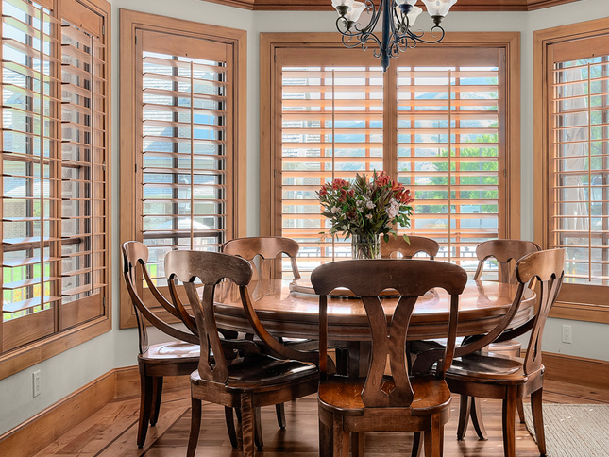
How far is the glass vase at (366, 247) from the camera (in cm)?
308.4
